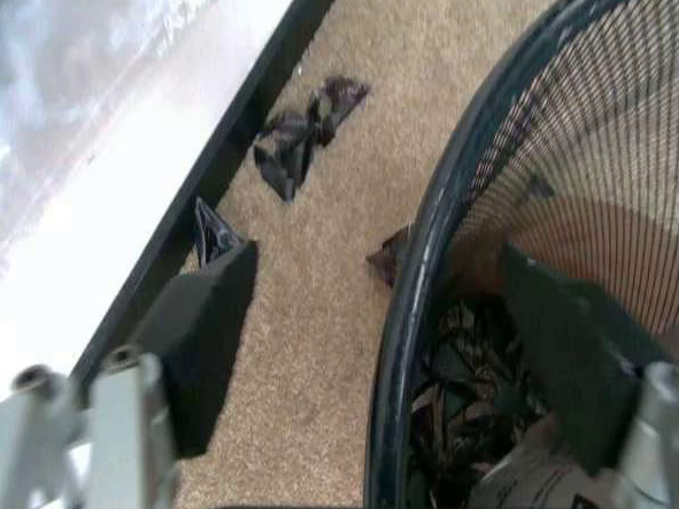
<question>Let me know the depth of the black scrap near <307, 133>.</question>
<answer>392mm</answer>
<question>What's the camera's distance to the point at <323, 7>?</question>
<answer>404mm</answer>
<question>Q: distance between the black scrap near <307, 133> and the point at <301, 36>?</question>
<answer>74mm</answer>
<question>camera to the point at <86, 370> distance pls</question>
<answer>292mm</answer>
